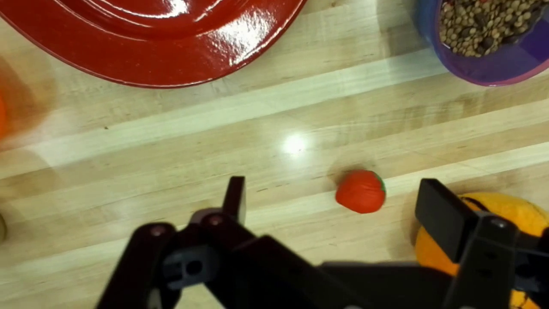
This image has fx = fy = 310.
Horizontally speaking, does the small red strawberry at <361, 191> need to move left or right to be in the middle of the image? Left
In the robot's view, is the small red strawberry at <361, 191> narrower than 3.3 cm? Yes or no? No
